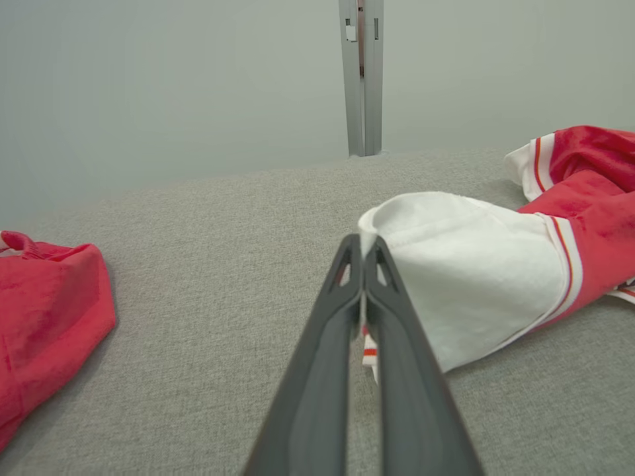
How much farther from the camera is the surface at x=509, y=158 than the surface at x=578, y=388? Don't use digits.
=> one hundred thirty millimetres
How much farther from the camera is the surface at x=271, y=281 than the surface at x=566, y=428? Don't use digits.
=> ninety-four millimetres
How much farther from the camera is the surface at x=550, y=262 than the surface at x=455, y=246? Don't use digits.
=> twenty-two millimetres
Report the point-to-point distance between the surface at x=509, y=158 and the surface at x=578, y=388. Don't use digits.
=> two hundred five millimetres
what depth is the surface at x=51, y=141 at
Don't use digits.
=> six hundred thirty-seven millimetres
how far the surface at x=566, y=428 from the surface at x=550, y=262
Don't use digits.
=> eighty millimetres
